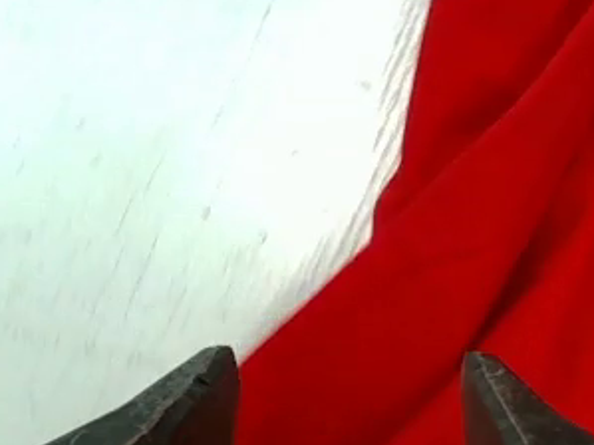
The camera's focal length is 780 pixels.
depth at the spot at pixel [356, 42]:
26.5cm
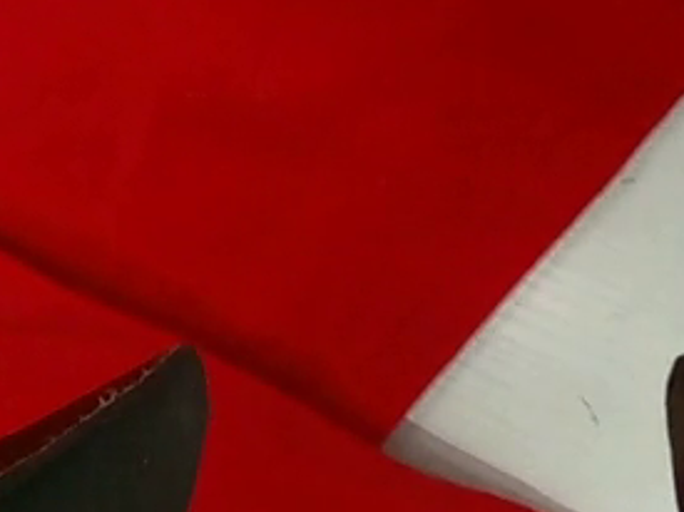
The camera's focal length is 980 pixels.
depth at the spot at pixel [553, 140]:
23.6cm
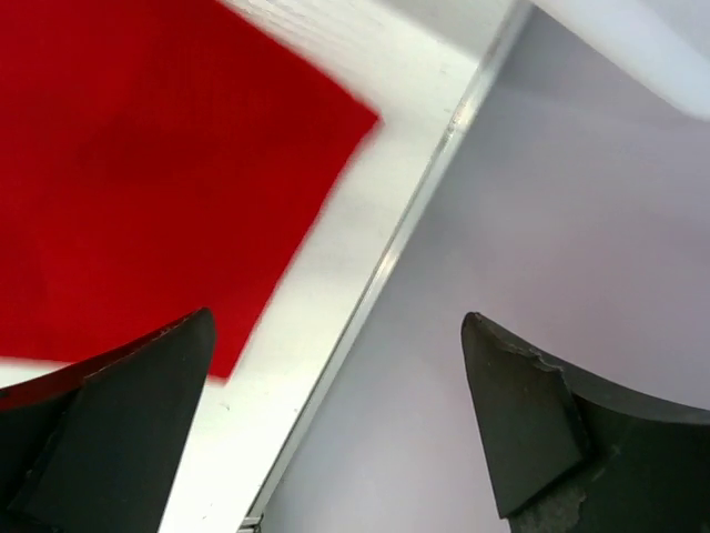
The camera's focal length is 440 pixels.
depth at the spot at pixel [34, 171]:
17.1cm
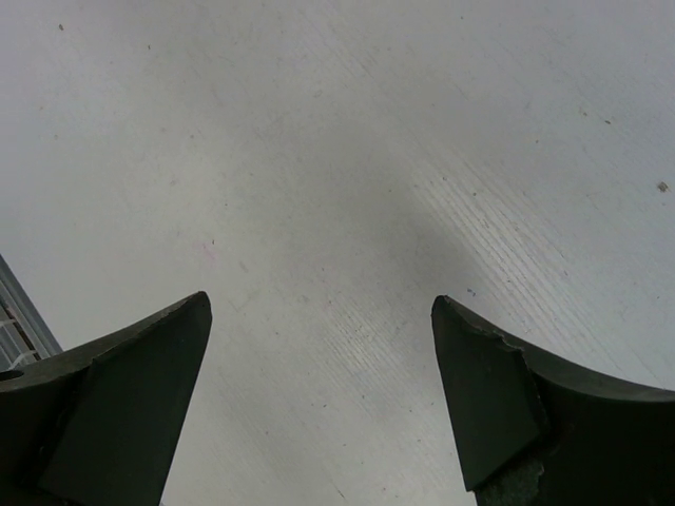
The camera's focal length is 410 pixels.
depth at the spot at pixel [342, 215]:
32.6cm
